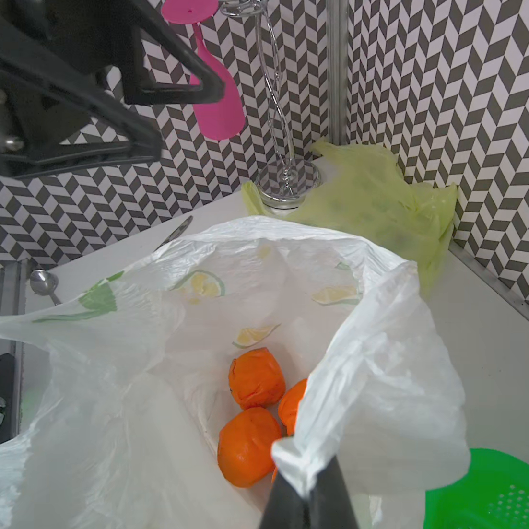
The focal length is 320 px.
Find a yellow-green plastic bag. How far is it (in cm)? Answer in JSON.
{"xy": [365, 203], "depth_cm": 61.7}
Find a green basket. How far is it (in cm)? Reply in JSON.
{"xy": [505, 503], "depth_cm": 29.3}
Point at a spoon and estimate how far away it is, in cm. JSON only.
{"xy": [45, 281], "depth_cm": 58.2}
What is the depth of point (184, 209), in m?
0.722
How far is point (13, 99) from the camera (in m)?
0.150
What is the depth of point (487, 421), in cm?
39.9
